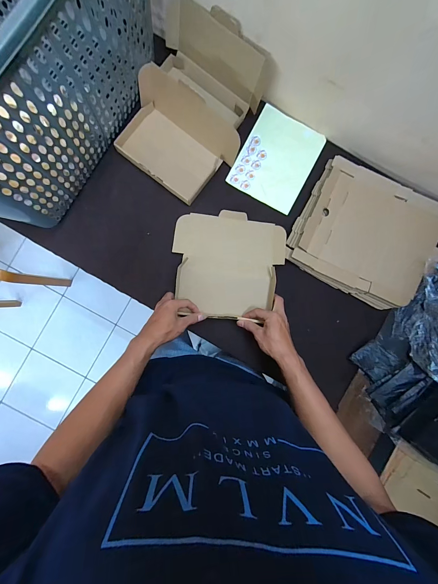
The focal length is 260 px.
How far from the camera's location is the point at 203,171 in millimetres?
593

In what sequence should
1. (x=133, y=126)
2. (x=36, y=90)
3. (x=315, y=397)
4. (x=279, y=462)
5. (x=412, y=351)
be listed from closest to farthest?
(x=279, y=462), (x=36, y=90), (x=315, y=397), (x=412, y=351), (x=133, y=126)

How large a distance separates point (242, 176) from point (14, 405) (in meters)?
1.591

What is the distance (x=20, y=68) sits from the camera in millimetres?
304

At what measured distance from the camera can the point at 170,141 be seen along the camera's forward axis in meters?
0.593

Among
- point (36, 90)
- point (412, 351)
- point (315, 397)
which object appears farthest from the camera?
point (412, 351)

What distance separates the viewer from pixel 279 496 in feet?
0.616

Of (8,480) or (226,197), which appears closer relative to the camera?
(8,480)

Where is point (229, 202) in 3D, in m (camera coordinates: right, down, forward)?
(0.023, -0.205, 0.599)

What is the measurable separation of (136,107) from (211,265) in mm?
386

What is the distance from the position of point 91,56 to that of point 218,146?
0.270m

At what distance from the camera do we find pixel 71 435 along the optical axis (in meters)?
0.344

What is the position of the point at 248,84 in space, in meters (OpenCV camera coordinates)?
(0.062, -0.439, 0.553)

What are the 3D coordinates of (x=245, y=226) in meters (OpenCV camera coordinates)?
(0.059, -0.148, 0.593)

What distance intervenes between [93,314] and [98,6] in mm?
1199

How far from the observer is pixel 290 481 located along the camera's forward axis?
20.4cm

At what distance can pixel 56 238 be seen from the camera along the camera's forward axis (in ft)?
1.911

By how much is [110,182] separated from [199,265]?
10.68 inches

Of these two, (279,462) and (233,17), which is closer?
(279,462)

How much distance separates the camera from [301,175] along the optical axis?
1.998ft

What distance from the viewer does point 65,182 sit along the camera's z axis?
1.628 ft

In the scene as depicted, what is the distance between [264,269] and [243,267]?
4.7 centimetres

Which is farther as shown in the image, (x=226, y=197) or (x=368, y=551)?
(x=226, y=197)
